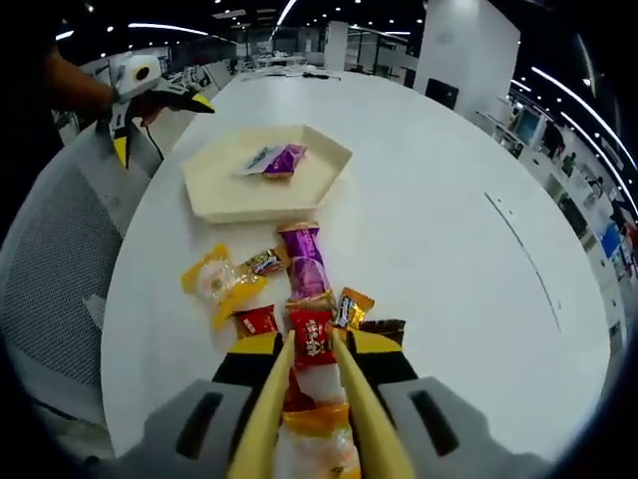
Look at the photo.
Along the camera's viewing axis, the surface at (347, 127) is 391 mm out.
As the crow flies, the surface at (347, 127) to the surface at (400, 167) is 165 mm.
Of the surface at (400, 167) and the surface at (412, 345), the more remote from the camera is the surface at (400, 167).
